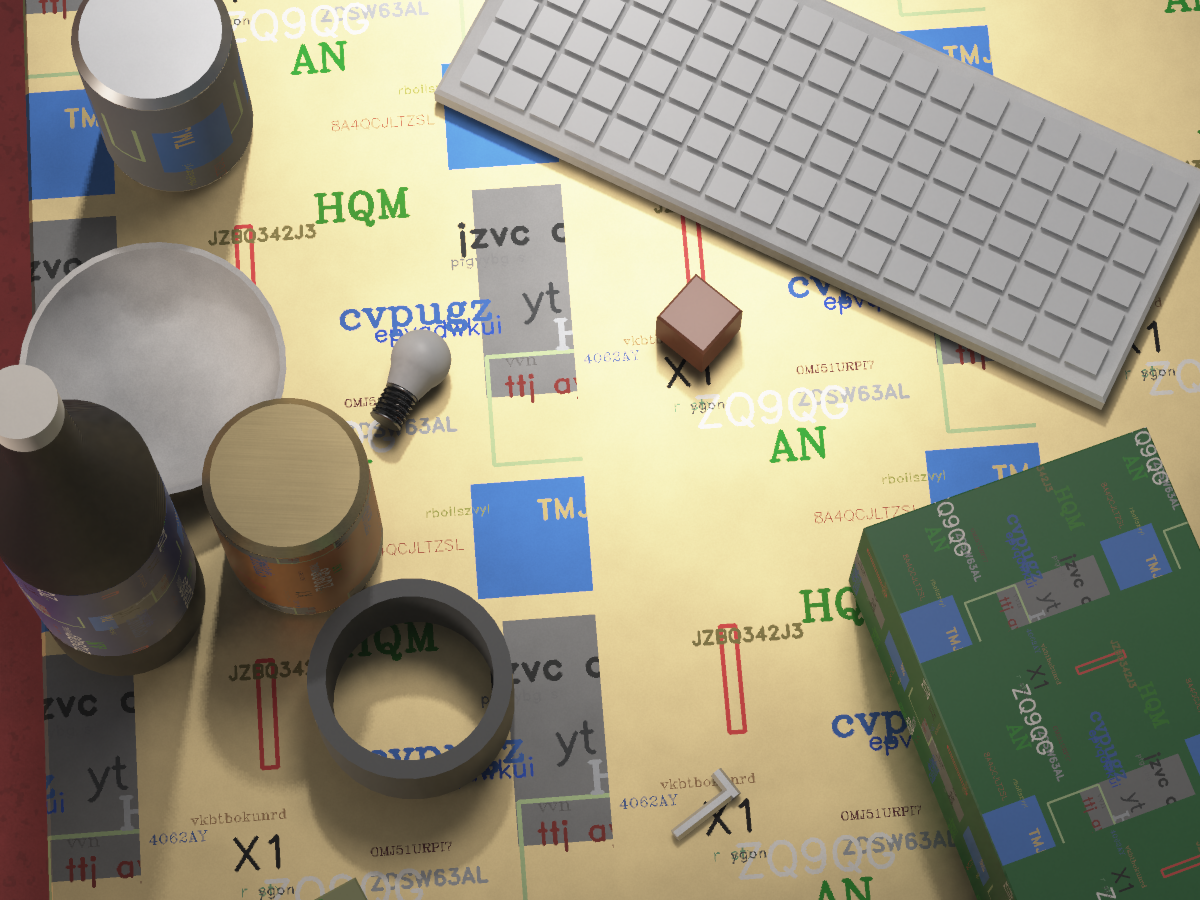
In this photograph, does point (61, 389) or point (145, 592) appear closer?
point (145, 592)

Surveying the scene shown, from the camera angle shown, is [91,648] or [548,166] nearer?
[91,648]

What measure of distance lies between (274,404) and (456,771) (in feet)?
0.61

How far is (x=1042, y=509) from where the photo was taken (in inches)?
58.26

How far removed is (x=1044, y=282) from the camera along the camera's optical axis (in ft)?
5.22

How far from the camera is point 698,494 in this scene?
157.9 centimetres

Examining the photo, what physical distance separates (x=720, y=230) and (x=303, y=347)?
20.9cm

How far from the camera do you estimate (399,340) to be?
1.58 m

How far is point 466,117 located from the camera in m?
1.64

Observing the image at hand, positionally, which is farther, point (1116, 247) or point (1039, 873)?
point (1116, 247)

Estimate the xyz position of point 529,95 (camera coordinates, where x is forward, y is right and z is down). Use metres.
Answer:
(1.620, -0.034, -0.173)

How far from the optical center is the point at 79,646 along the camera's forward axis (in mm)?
1505

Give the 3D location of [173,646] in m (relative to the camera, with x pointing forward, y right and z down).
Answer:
(1.541, -0.197, 0.091)

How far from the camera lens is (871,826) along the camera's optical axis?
60.34 inches

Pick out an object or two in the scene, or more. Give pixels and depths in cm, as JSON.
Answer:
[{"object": "can", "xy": [165, 88], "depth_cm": 152.0}, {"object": "bulb", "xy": [411, 375], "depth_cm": 157.0}]

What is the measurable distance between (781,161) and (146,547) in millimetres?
392

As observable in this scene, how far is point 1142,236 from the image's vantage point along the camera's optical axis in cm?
160.2

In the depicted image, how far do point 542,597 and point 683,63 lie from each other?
0.28 meters
